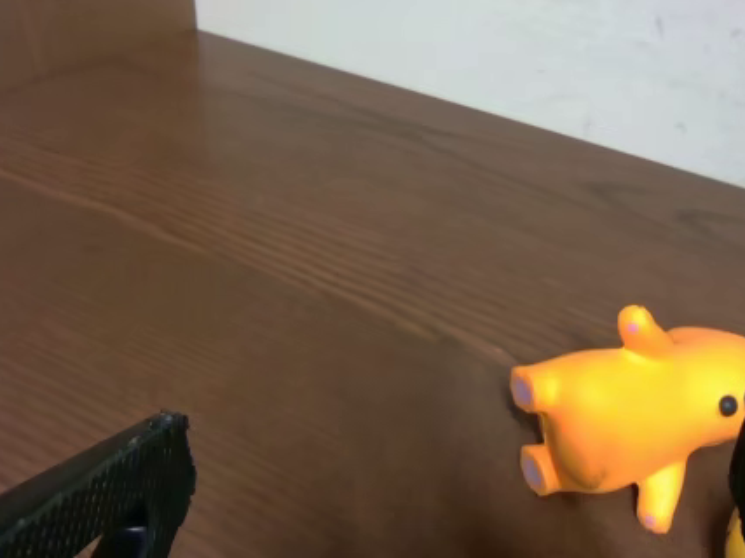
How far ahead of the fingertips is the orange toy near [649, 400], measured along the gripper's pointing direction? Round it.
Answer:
~0.12 m
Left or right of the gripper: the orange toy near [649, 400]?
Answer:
right
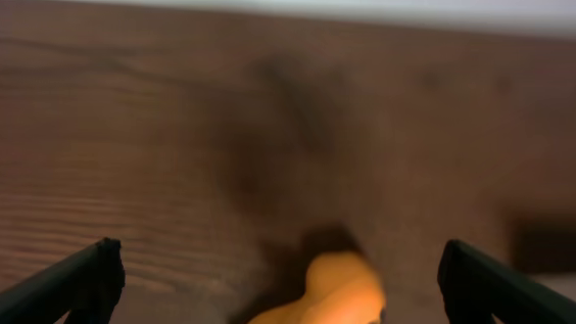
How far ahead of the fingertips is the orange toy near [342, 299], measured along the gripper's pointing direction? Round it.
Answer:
~0.10 m
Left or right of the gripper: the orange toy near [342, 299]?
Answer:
right
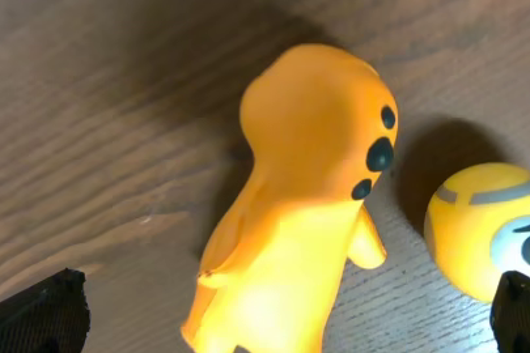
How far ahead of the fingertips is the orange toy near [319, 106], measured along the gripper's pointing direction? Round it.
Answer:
~0.08 m
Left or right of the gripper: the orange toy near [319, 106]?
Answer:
right
